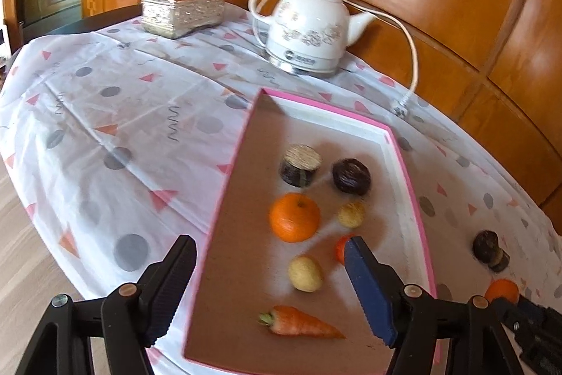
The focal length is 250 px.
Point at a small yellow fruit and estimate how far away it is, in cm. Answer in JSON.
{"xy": [304, 271], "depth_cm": 16.5}
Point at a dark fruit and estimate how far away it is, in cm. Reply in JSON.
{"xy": [352, 178], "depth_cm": 24.1}
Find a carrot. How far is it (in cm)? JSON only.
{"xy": [283, 319], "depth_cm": 14.1}
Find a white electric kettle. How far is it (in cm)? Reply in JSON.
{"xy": [311, 24], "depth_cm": 36.8}
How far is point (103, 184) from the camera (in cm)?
19.7
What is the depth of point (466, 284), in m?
0.210
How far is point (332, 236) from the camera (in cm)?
21.6
